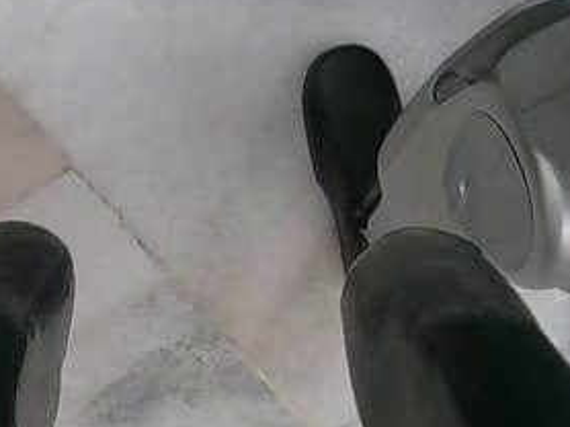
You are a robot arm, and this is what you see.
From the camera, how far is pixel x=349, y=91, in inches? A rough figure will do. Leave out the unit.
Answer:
23
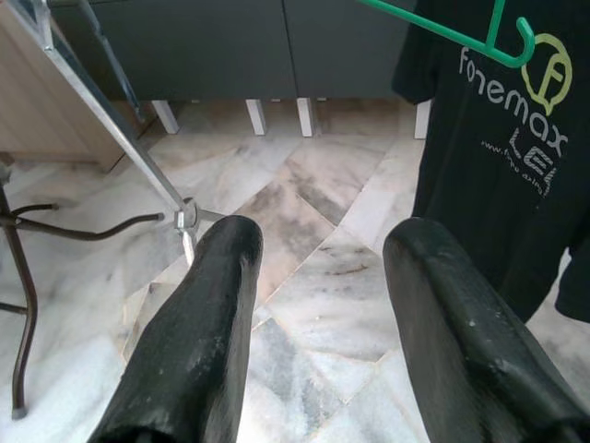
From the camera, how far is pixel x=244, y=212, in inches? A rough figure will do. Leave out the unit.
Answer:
45
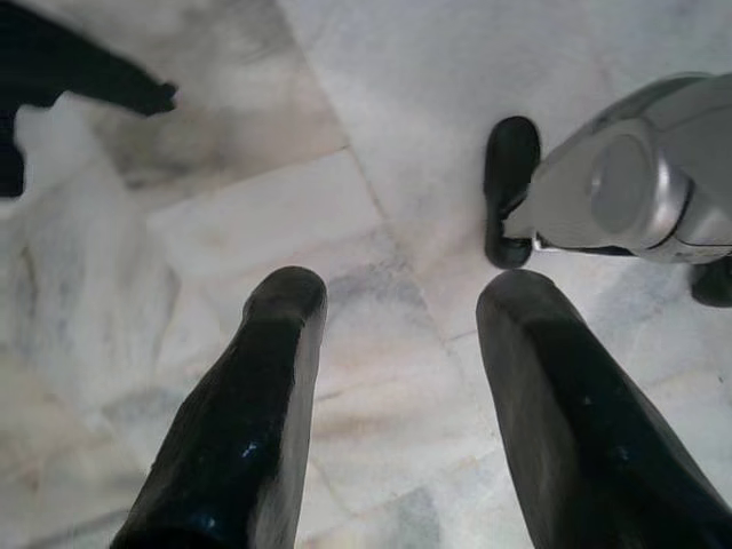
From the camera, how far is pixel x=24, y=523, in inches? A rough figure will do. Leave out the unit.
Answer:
33
